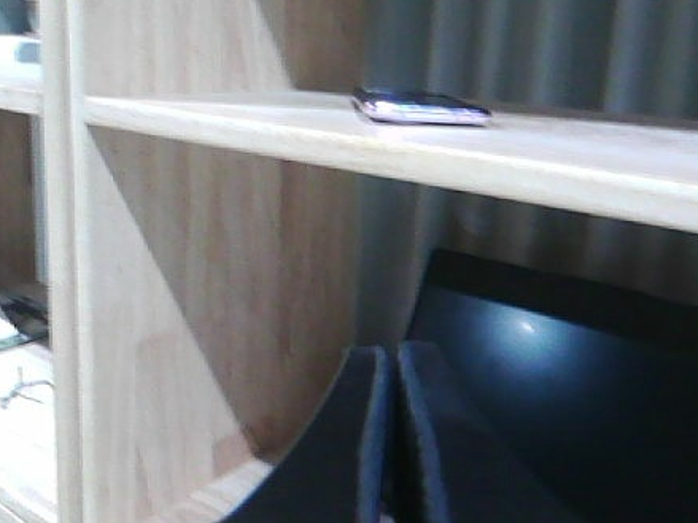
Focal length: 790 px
the spot at pixel column 202, row 412 depth (from camera) (centimeters): 67.4
camera-to-spot at pixel column 608, row 356 distance (centimeters): 57.4
farther from lens, the spot at pixel column 525, row 280 or the spot at pixel column 539, row 509: spot at pixel column 525, row 280
line length the spot at pixel column 212, row 255 to the spot at pixel column 525, row 280 (centimeters): 25.0
the spot at pixel column 212, row 255 distance to camera (centimeters): 64.5
the spot at pixel column 681, row 258 observed depth (centimeters): 62.7
Distance (the spot at pixel column 681, row 258, the spot at pixel column 326, row 27) (centimeters): 36.2
